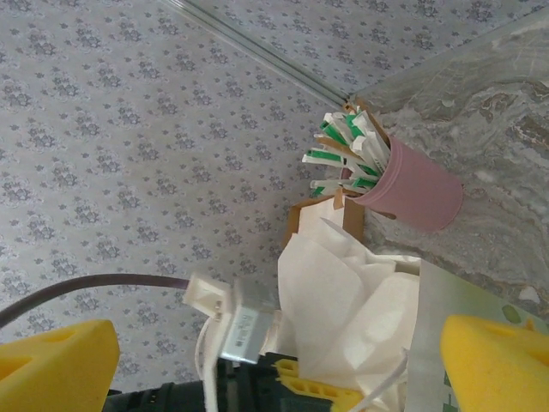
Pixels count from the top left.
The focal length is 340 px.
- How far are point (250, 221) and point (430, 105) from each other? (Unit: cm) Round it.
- 49 cm
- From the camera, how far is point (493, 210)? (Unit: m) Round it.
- 0.46 m
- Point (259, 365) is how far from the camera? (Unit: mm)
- 234 mm
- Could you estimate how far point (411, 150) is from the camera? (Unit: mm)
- 475 mm
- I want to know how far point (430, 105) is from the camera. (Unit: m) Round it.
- 0.64 m
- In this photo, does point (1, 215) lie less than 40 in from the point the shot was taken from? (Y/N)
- Y
